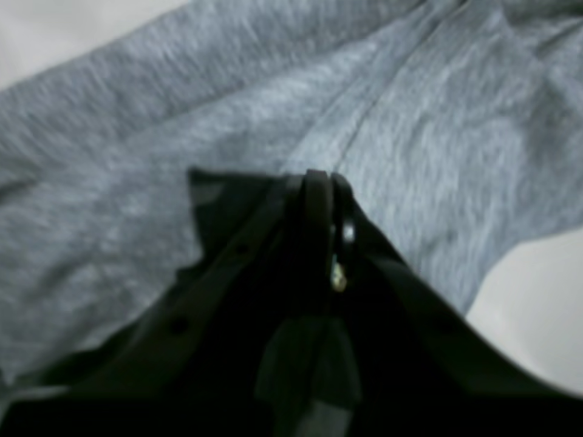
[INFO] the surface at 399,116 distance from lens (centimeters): 13.8
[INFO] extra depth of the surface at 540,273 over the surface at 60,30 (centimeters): 3.6
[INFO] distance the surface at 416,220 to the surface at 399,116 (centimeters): 4.5
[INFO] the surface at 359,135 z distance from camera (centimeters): 13.6
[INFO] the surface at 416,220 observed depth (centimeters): 14.1
